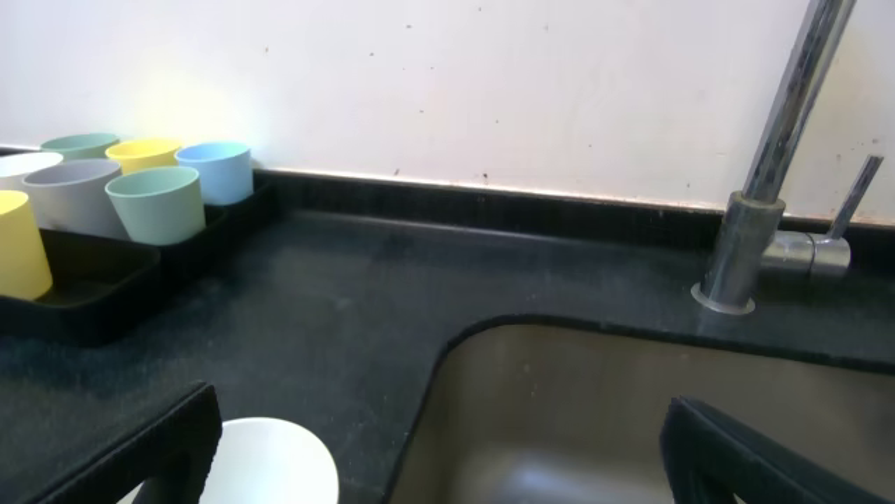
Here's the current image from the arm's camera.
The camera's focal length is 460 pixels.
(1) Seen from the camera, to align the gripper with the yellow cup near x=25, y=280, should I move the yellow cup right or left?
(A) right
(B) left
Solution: (A)
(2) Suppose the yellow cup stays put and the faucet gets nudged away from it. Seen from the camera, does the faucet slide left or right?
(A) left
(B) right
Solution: (B)
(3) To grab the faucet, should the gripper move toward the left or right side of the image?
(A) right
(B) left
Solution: (A)
